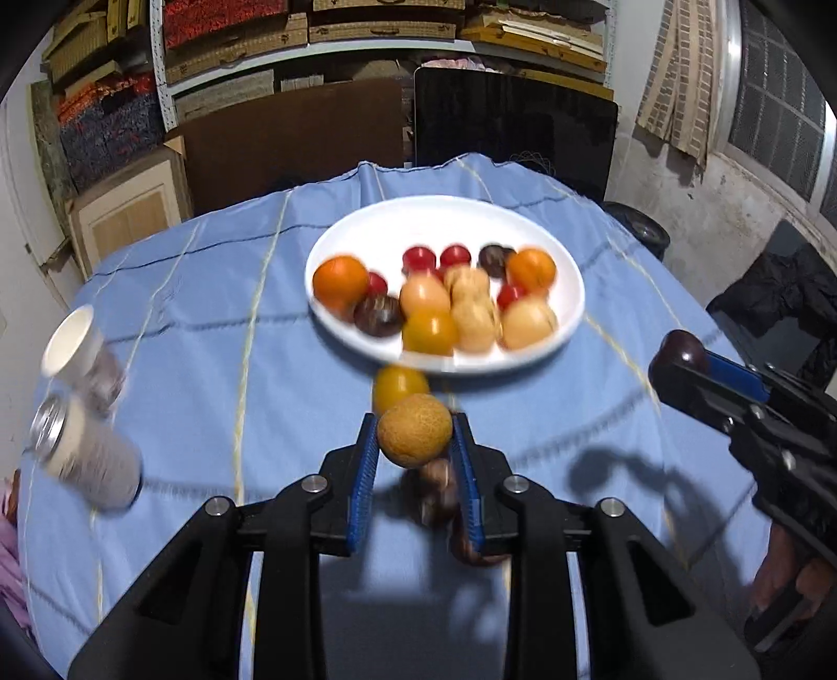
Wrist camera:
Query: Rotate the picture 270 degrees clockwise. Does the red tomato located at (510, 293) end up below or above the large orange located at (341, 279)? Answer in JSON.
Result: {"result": "above"}
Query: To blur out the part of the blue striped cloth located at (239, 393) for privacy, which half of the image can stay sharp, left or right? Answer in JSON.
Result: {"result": "right"}
